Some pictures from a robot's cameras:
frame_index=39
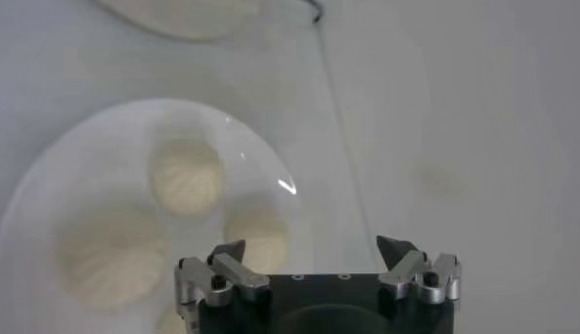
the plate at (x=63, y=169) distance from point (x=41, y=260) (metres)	0.070
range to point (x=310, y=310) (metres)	0.137
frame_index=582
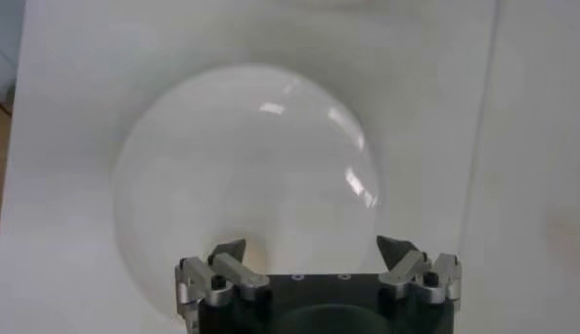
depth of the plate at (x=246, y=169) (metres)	0.386
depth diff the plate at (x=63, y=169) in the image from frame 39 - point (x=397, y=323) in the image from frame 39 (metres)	0.133
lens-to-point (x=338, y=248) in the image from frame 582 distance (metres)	0.424
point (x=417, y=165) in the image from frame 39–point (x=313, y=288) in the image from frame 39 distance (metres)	0.422
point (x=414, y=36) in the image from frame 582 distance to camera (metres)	0.448
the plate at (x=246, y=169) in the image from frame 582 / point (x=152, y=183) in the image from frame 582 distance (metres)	0.105
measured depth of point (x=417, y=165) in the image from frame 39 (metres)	0.520
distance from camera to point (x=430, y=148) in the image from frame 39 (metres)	0.505
